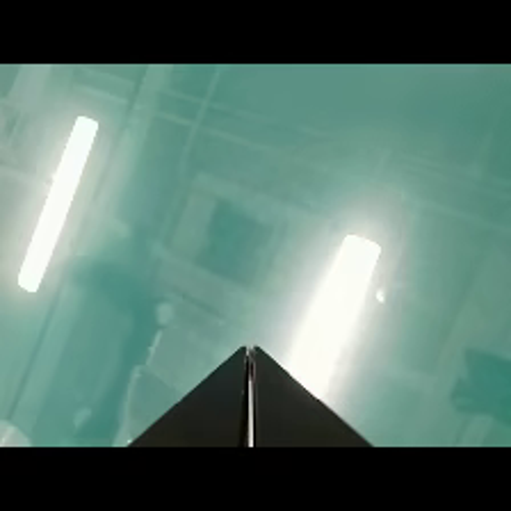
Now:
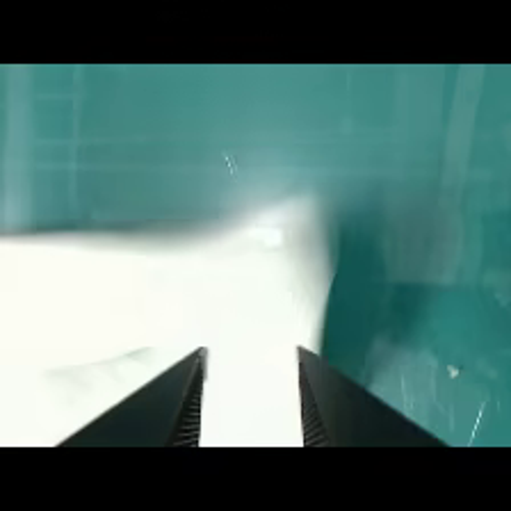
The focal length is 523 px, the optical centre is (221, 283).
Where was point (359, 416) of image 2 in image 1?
on the gripper
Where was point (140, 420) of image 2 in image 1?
on the gripper
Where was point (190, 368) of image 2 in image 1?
on the gripper
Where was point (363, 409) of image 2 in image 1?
on the gripper
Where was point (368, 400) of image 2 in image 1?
on the gripper
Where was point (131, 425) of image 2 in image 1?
on the gripper
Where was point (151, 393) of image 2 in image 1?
on the gripper
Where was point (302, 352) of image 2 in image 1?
on the gripper
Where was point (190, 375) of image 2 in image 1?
on the gripper
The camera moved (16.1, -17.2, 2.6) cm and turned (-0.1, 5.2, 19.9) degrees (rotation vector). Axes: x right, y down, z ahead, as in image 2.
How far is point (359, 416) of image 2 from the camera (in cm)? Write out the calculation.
In image 1: it moves with the camera, so can't triangulate
Depth by eye: about 11.5 cm
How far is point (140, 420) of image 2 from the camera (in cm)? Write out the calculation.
In image 1: it moves with the camera, so can't triangulate
Depth by eye: about 11.5 cm
